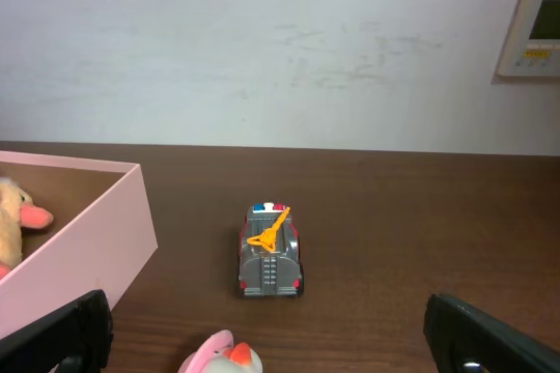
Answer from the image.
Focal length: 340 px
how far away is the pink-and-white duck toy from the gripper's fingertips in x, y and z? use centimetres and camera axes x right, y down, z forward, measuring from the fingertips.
(-3.5, 8.0, 12.7)
